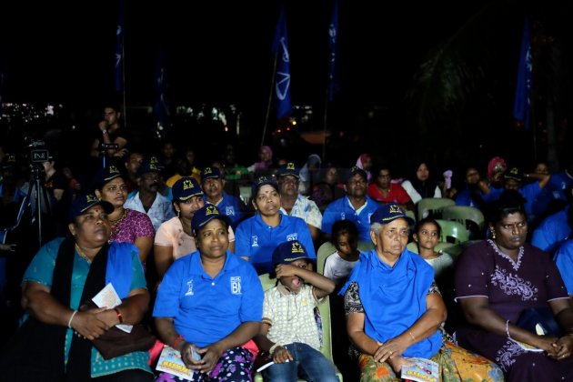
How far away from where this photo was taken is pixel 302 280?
4.41 m

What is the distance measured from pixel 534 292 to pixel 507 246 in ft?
1.34

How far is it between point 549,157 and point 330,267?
30.2 ft

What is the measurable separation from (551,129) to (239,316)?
34.8 feet

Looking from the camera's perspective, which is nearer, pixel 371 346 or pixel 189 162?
pixel 371 346

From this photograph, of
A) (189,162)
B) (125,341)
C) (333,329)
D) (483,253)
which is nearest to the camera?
(125,341)

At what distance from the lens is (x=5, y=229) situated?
621 centimetres

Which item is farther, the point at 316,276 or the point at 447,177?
the point at 447,177

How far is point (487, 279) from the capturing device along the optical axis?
4453mm

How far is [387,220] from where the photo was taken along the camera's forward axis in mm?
4211

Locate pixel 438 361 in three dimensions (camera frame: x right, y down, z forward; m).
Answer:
(1.12, 1.25, 4.18)

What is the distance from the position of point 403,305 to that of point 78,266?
7.69 feet

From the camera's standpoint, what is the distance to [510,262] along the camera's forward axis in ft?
14.7

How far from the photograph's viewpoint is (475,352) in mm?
4422

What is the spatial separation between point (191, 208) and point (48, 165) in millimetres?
3827

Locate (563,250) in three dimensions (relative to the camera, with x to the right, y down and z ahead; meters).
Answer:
(2.32, 0.50, 4.76)

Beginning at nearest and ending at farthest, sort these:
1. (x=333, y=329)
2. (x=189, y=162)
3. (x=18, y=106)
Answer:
1. (x=333, y=329)
2. (x=189, y=162)
3. (x=18, y=106)

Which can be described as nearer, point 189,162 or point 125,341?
point 125,341

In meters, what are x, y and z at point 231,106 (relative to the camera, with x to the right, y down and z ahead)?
(-2.14, -3.27, 22.14)

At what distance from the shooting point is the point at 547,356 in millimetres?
4098

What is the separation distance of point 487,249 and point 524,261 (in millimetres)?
290

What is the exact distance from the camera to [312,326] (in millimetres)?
4441

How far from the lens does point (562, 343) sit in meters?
4.09
